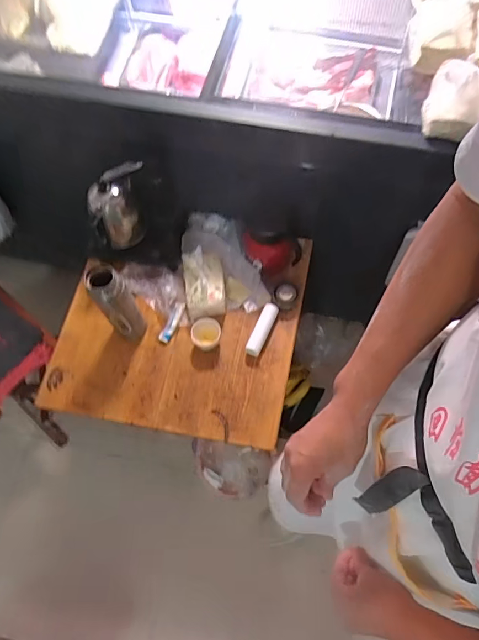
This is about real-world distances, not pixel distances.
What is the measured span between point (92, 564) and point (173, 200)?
118.1cm

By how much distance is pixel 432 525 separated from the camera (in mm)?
373

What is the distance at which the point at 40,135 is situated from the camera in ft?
3.719

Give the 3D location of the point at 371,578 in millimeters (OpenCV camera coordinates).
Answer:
(165, 324, 466)

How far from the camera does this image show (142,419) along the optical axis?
99.4 centimetres

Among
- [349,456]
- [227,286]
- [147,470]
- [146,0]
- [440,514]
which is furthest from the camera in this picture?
[146,0]

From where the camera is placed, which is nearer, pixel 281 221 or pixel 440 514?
pixel 440 514

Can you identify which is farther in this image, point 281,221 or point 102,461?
point 102,461

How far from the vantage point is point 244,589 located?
124.1cm

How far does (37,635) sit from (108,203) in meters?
1.334

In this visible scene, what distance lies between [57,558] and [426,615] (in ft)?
4.347

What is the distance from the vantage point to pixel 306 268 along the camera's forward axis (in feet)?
3.872

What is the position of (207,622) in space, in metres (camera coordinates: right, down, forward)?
(-0.105, 0.978, 1.208)

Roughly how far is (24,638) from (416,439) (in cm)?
149.9

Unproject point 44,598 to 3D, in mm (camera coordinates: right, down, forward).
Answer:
(-643, 924, 1278)

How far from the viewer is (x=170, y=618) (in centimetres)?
121.6

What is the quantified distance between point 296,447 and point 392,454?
107mm

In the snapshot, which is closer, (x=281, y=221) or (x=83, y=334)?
(x=83, y=334)

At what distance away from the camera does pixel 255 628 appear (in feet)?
3.920

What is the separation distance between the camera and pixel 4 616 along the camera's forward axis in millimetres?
1254

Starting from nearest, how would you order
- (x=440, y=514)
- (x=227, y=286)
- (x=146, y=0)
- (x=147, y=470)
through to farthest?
(x=440, y=514) → (x=227, y=286) → (x=147, y=470) → (x=146, y=0)

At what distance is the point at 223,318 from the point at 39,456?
35.33 inches

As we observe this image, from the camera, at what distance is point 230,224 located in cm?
119.7
